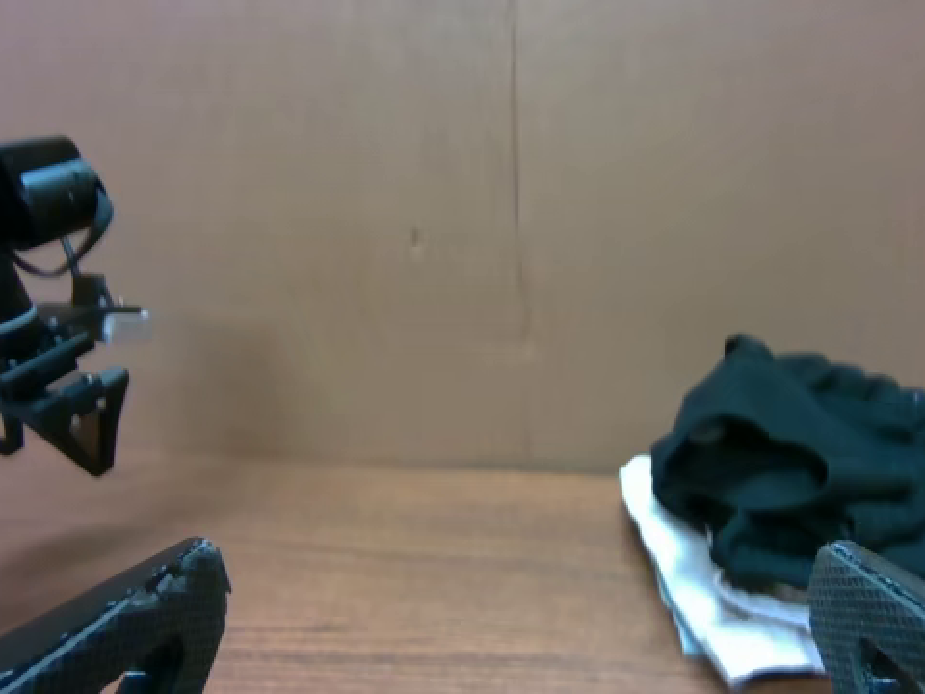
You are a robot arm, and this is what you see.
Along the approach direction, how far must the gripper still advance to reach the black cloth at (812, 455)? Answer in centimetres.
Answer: About 23.5 cm.
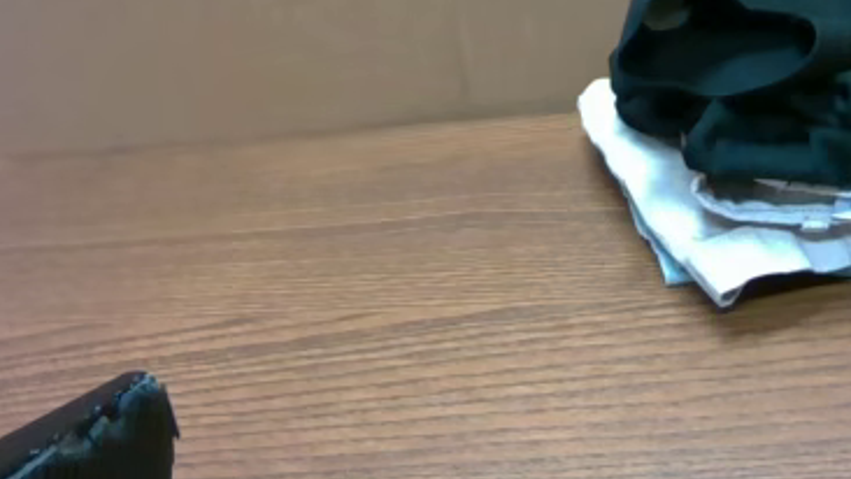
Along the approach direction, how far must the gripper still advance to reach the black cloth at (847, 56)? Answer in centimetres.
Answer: About 25.4 cm.
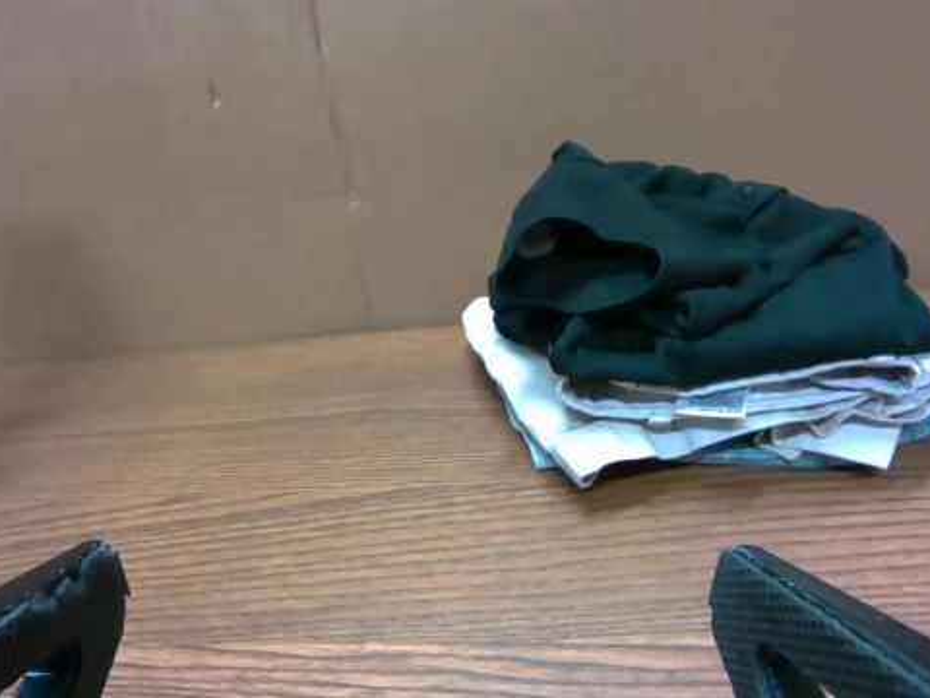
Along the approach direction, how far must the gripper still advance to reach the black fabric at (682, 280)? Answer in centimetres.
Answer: About 25.3 cm.
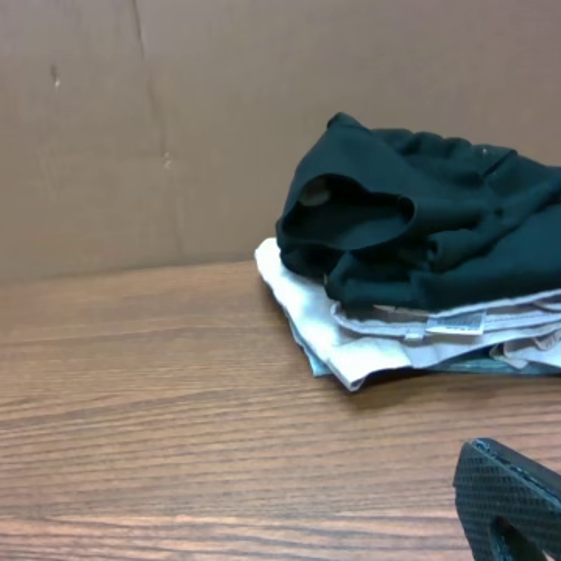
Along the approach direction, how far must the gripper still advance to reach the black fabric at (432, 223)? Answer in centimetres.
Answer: About 25.3 cm.
